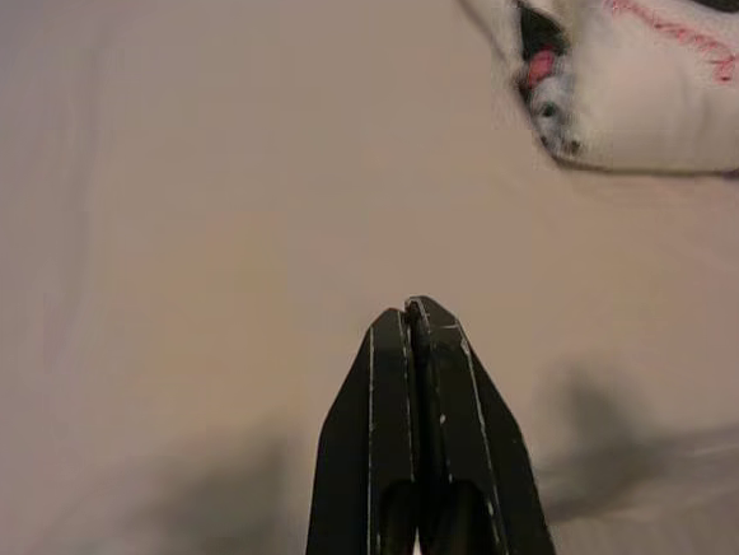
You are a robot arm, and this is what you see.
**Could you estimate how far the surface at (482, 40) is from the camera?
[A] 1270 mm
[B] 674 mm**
B

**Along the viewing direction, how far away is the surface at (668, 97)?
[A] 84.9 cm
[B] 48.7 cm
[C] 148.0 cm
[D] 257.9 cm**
B

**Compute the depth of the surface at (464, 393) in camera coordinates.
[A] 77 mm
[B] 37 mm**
A

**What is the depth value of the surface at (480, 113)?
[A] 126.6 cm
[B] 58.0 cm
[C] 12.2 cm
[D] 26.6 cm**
B

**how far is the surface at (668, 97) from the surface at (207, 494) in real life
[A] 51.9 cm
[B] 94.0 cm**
A

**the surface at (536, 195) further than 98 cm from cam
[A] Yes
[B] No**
B

